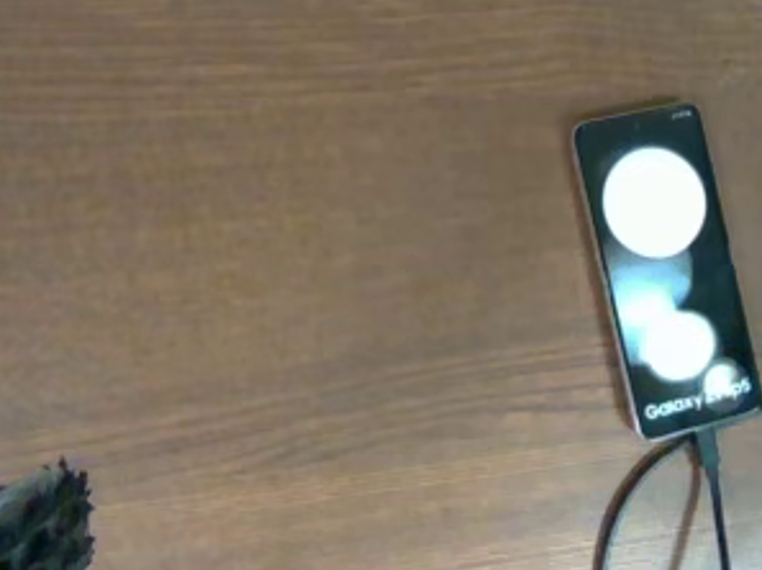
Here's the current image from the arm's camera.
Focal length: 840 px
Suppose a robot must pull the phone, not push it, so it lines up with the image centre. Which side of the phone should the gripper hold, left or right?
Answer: Left
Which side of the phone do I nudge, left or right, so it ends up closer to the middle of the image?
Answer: Right
